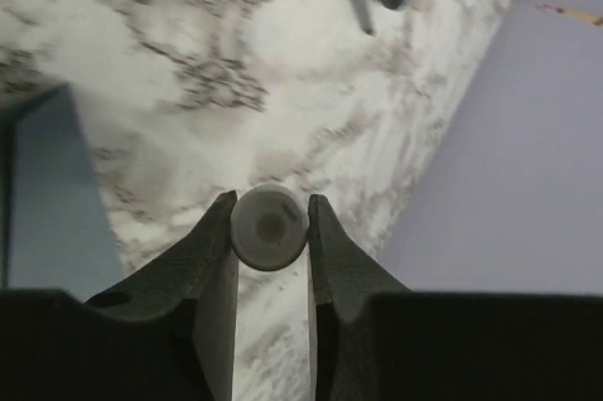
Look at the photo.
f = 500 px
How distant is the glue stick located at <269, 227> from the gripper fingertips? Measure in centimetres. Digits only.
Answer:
2.8
